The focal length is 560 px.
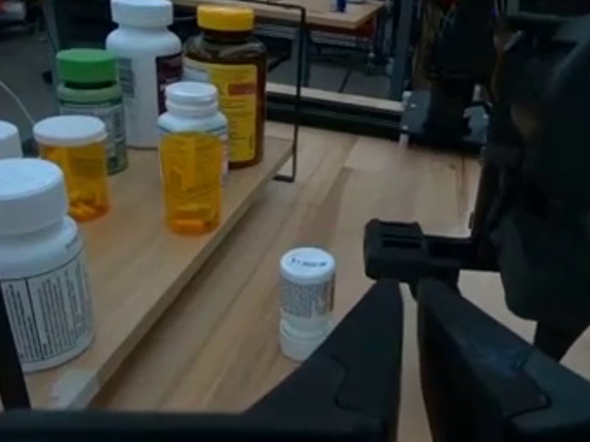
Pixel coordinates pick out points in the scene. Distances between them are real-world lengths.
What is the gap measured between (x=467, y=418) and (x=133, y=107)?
19.57 inches

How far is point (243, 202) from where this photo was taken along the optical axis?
46.8cm

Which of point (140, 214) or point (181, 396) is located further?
point (140, 214)

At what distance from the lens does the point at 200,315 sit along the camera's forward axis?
1.321ft

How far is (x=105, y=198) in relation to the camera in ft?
1.417

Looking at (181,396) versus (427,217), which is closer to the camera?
(181,396)

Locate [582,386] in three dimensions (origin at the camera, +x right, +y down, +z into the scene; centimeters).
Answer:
(3.4, 2.0, 6.2)

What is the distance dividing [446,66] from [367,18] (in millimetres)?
1548

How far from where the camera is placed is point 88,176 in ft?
1.346

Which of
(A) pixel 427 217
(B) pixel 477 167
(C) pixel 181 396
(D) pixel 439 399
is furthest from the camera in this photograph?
(B) pixel 477 167

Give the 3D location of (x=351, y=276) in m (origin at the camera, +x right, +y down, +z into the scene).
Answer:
(0.047, 0.045, 0.453)

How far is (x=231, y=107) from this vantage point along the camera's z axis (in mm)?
484

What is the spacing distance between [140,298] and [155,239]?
0.067 metres

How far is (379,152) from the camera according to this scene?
2.302ft

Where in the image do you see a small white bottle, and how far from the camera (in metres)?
(307, 300), 0.344 metres

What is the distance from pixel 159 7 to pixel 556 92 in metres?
0.397

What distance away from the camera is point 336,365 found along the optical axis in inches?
2.75

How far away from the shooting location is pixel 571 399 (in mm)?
59
